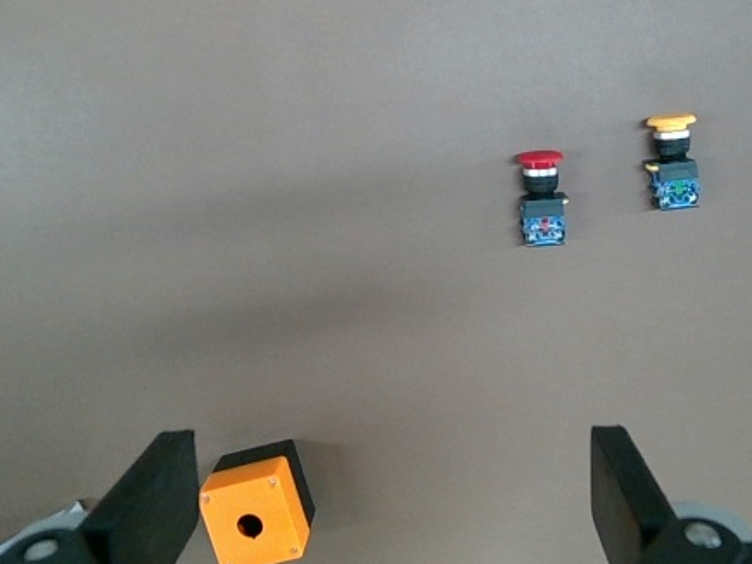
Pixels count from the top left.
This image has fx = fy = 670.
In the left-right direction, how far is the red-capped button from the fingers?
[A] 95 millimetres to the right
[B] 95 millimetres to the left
[A] 95 millimetres to the right
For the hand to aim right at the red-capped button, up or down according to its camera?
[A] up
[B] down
[A] up
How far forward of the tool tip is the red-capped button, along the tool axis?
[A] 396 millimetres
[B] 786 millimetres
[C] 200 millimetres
[A] 396 millimetres
